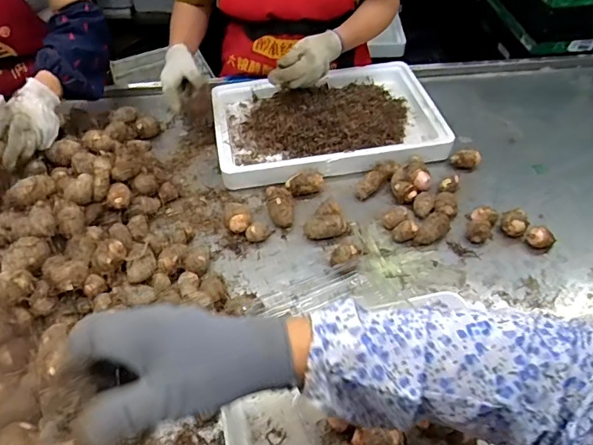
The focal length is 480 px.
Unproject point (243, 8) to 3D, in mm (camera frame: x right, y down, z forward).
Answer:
(-116, -465, 1041)

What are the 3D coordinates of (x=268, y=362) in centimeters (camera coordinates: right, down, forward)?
(-1.7, 8.6, 29.8)

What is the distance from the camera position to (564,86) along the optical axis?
1080 mm

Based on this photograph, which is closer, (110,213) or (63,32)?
(110,213)

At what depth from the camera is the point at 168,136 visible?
1.05 metres

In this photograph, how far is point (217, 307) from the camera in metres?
0.71

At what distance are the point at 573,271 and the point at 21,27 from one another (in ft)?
3.75

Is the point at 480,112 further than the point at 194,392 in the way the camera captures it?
Yes

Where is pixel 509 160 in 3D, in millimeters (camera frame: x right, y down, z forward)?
(405, -118, 945)

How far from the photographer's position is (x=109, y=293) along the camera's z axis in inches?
28.20

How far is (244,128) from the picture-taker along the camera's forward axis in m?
1.01

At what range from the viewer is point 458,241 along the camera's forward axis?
808 millimetres

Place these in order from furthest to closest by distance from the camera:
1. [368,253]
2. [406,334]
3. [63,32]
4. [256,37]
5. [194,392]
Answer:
1. [256,37]
2. [63,32]
3. [368,253]
4. [406,334]
5. [194,392]

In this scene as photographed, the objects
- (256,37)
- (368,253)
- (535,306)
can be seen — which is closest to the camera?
(535,306)

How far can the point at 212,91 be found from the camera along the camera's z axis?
42.76 inches

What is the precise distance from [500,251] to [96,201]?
2.218 ft

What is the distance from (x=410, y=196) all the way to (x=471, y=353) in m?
0.57

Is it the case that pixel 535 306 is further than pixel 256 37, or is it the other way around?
pixel 256 37

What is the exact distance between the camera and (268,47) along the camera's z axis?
1089 mm

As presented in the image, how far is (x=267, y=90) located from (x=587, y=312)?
0.74 metres

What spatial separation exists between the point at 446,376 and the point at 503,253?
21.42 inches

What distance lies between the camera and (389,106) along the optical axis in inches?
40.58

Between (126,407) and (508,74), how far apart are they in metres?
1.13
